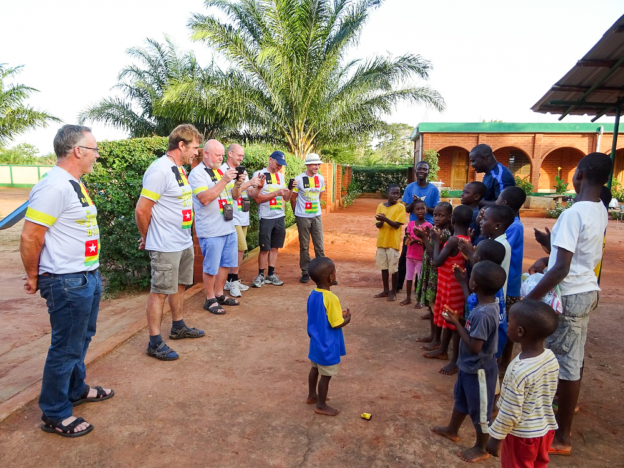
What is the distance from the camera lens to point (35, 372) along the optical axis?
3957mm

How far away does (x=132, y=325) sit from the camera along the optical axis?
487 centimetres

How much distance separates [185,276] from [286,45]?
39.7 feet

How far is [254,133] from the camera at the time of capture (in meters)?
17.7

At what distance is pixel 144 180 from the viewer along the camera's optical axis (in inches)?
156

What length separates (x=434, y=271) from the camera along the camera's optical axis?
14.6 feet

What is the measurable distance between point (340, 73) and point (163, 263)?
13.6 m

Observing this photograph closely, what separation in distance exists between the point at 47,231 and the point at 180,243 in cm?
133

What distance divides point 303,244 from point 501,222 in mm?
4026

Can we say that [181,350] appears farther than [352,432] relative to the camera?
Yes

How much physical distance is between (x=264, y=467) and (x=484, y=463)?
131cm

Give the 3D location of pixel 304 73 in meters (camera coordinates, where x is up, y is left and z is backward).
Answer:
(5.41, 0.24, -15.29)

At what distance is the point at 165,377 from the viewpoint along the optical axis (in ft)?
12.5

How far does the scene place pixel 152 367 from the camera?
157 inches

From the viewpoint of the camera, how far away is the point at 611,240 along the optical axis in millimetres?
11461

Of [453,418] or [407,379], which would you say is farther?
[407,379]

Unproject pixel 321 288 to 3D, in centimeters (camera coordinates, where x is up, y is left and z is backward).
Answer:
(-38, -6, -318)

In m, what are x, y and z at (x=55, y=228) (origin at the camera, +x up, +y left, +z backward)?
(0.04, 1.66, -2.94)

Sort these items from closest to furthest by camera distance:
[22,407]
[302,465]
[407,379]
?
[302,465] → [22,407] → [407,379]

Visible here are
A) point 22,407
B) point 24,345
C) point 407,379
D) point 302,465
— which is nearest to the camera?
point 302,465

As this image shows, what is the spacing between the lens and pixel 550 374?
2232 mm

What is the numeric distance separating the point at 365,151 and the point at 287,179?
34.7 meters

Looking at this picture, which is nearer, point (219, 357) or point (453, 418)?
point (453, 418)
